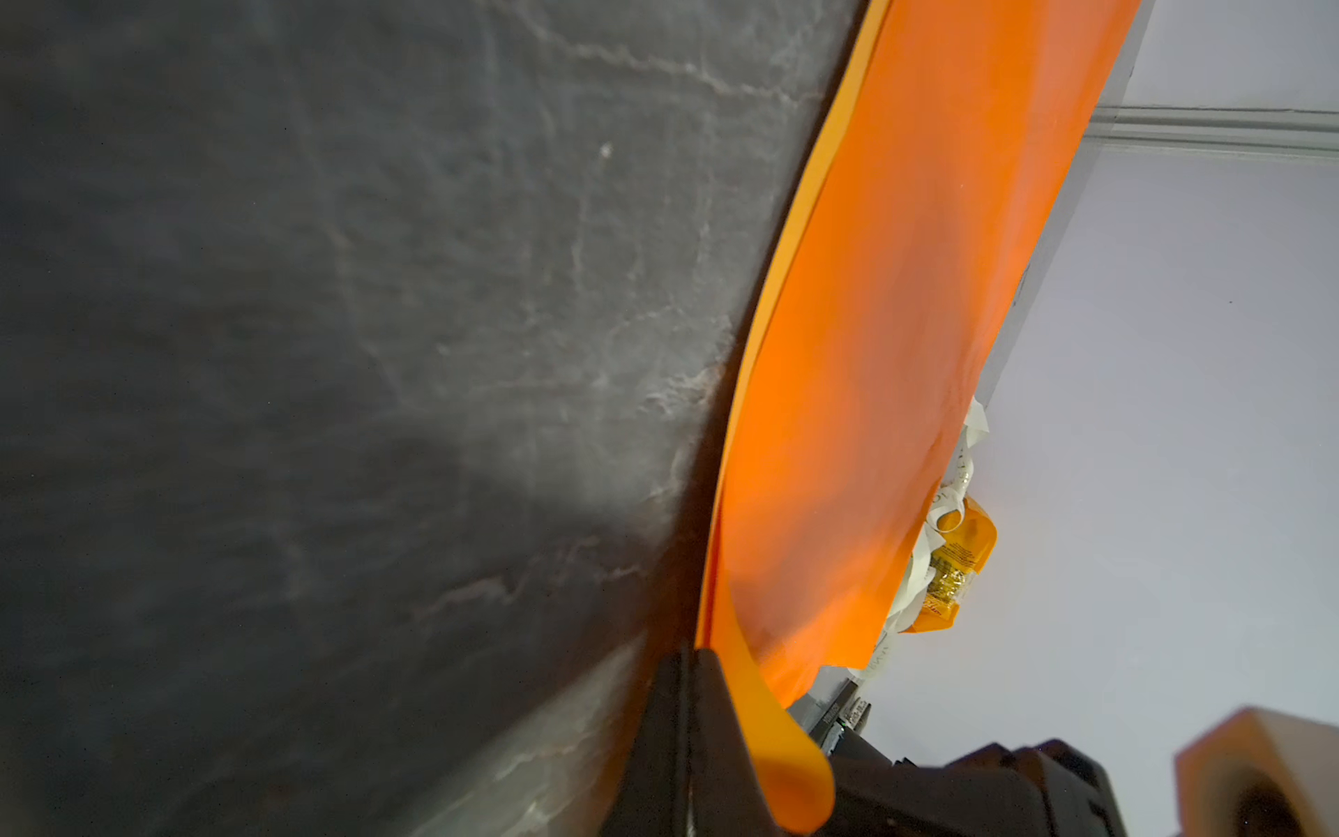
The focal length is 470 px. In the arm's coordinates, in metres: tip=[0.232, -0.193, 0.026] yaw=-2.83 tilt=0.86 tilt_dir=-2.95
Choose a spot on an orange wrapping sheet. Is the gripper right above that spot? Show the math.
Orange wrapping sheet: pixel (955, 123)
Spot straight below the gripper: (624, 641)
Error right in the picture ≈ 0.113 m
Error up in the picture ≈ 0.087 m
Picture right, in the arm's axes = (cos(yaw), sin(yaw)) = (cos(-2.83), sin(-2.83)) = (-0.952, -0.307)
Picture up, in the arm's axes = (-sin(yaw), cos(yaw)) = (0.307, -0.952)
Move = error right · picture right + error up · picture up = 0.113 · (-0.952, -0.307) + 0.087 · (0.307, -0.952) = (-0.081, -0.118) m
New position = tip + move = (0.232, -0.193) + (-0.081, -0.118) = (0.151, -0.311) m
Length of the move = √((-0.081)² + (-0.118)²) = 0.143 m
Lined up (within 0.02 m)? 0.143 ≥ 0.02, so no
